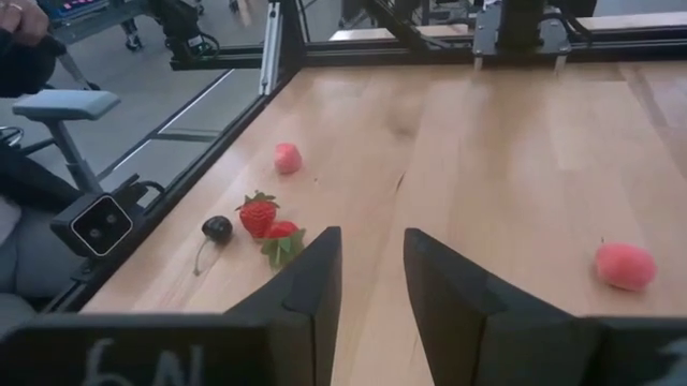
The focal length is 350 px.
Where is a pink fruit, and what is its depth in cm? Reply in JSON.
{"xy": [287, 156], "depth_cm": 38.3}
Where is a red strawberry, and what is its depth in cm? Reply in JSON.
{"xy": [259, 208], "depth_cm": 30.7}
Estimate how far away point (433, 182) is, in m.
0.34
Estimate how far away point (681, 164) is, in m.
0.31
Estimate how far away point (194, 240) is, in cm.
33.1
